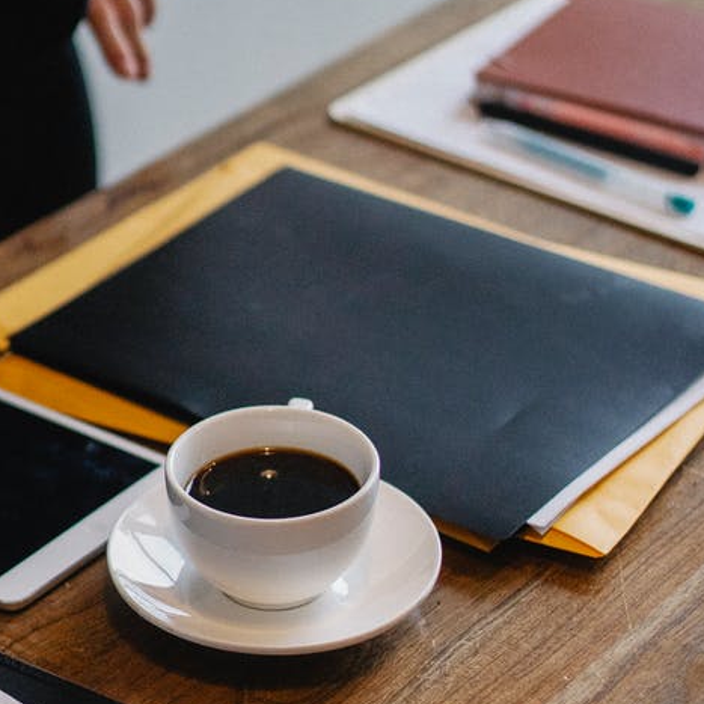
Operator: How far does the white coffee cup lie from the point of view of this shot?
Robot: 1.25 m.
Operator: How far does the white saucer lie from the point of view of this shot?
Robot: 1.28 m.
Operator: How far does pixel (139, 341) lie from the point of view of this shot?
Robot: 1.49 m.
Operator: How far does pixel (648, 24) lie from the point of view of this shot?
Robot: 1.75 m.
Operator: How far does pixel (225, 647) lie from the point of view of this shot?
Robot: 1.27 m.
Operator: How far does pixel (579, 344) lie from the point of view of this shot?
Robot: 1.45 m.
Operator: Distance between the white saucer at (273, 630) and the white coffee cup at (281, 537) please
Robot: It's about 0.05 m.
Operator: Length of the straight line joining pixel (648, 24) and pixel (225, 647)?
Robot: Around 0.63 m.
